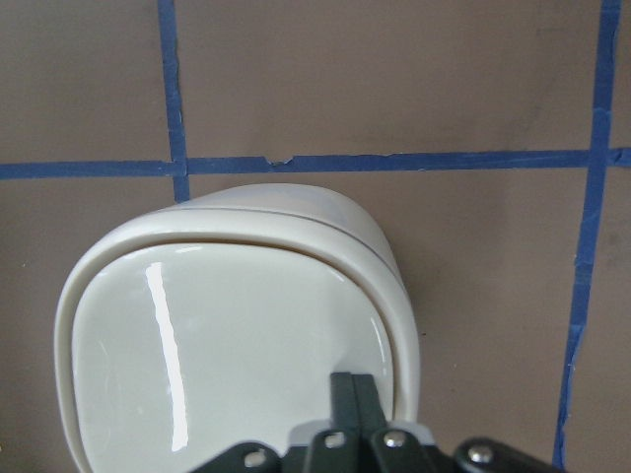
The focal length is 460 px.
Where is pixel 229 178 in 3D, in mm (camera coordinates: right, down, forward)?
(-56, -33, 276)

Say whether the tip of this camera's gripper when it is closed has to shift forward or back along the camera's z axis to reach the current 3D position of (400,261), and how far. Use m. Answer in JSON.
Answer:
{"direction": "forward", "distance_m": 0.119}

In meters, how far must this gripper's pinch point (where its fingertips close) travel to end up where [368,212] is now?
0.137

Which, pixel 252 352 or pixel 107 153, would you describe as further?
pixel 107 153

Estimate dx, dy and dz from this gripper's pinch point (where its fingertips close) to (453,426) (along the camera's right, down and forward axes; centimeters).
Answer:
(7.7, 6.8, 14.3)

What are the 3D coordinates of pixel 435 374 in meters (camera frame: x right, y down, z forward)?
(0.074, 0.092, 0.295)

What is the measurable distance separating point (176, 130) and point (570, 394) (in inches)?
11.62

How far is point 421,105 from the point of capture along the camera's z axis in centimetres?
25.7

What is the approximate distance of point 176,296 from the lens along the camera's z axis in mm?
148

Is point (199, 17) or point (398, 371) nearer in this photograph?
point (398, 371)

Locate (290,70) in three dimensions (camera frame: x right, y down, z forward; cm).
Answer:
(-1.8, -9.3, 25.9)

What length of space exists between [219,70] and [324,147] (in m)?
0.075

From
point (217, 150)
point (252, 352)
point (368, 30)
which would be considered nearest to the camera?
point (252, 352)

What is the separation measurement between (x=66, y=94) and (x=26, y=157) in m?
0.050

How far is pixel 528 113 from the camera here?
0.252 m

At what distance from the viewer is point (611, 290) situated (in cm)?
27.1

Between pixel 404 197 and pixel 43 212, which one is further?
pixel 43 212

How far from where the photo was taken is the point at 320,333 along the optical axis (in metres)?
0.147

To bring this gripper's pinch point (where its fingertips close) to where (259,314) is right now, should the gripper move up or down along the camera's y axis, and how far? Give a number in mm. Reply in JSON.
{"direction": "up", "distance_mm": 34}

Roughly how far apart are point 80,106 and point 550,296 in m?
0.306

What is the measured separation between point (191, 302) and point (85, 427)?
68 millimetres

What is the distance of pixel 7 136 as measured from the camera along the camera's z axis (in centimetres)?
28.2

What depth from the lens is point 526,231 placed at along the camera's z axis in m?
0.267

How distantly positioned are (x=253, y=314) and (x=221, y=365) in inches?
0.89

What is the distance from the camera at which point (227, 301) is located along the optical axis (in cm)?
14.7

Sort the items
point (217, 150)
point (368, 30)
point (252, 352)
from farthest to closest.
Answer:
point (217, 150), point (368, 30), point (252, 352)

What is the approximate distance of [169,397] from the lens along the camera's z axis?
15.9cm
